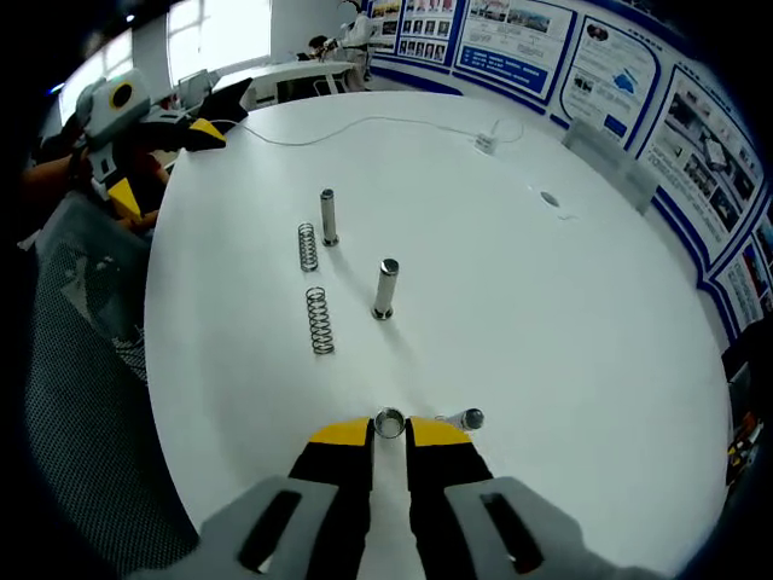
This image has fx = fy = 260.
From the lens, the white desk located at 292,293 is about 20.5 cm away.
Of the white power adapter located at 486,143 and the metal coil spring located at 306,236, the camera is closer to the metal coil spring.
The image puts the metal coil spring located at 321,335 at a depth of 18.8 cm.
